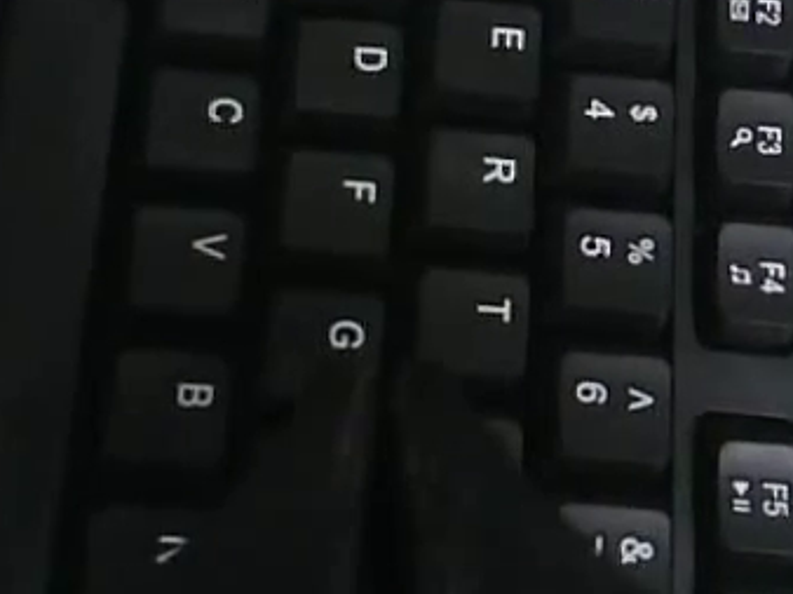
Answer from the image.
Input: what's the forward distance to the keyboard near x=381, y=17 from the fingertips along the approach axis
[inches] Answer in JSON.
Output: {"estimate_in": 2.3}
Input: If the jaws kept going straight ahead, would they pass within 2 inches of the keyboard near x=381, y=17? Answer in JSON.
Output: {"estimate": true}
